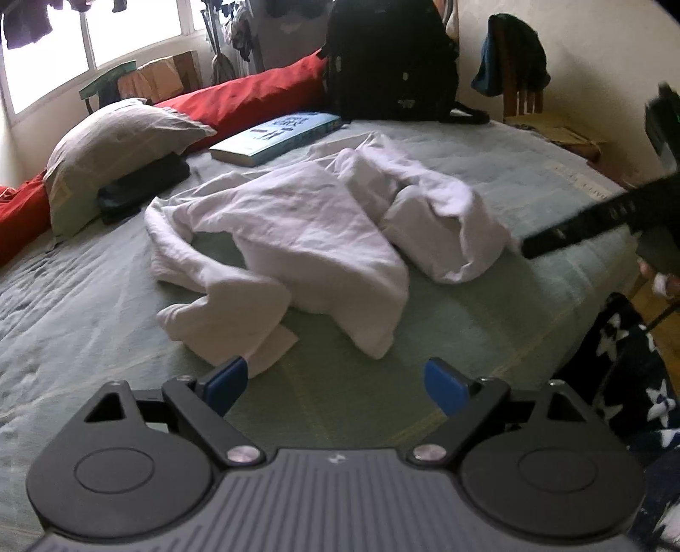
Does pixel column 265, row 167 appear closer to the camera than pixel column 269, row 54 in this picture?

Yes

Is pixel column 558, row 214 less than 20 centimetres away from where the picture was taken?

No

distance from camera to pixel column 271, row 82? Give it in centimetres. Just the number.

82.4

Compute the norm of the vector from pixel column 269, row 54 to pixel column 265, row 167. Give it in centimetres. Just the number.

153.5

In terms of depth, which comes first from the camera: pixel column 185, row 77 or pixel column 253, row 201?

pixel column 253, row 201

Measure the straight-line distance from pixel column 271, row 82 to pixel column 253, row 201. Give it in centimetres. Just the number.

80.0

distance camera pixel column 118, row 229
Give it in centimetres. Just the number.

46.2

